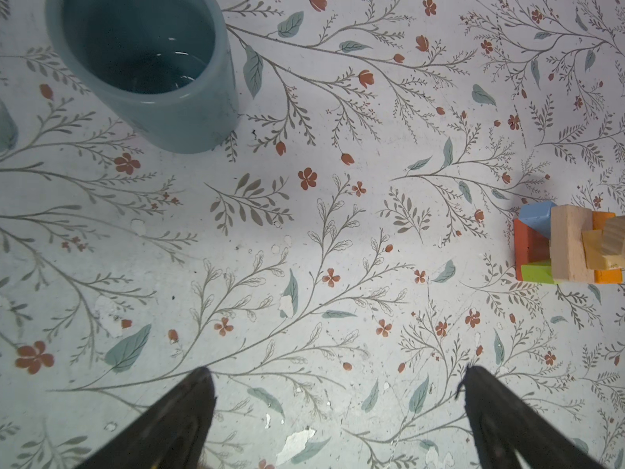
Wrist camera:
Tell me how far the end effector's fingertips are from the pale grooved wood block at (x=571, y=219). Report lengths in mm. Reply in plain English.
Distance from the claw tips to the pale grooved wood block at (x=571, y=219) is estimated at 235 millimetres.
Tell me how far the end effector's fingertips are from the grey-blue mug. Report lengths in mm. Reply in plain English.
Distance from the claw tips to the grey-blue mug is estimated at 224 millimetres.
